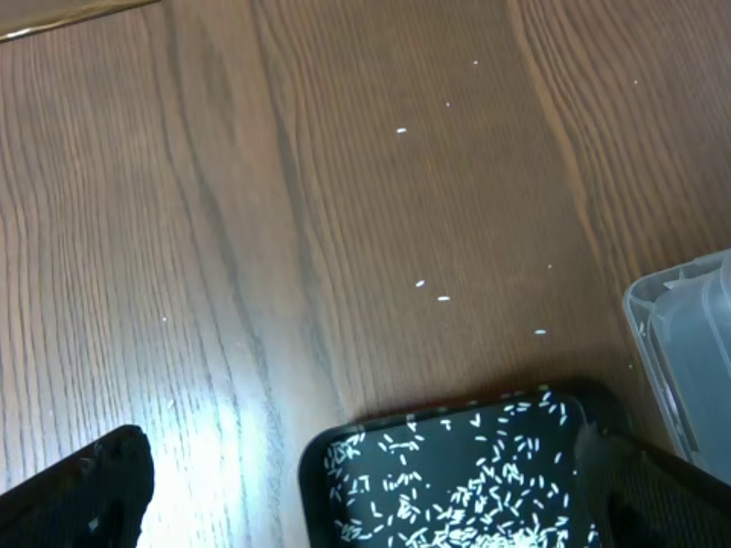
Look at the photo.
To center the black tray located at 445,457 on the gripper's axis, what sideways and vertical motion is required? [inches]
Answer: Move the gripper 2.1 inches right and 6.6 inches down.
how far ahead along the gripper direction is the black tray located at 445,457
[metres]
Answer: 0.158 metres in the pointing direction.
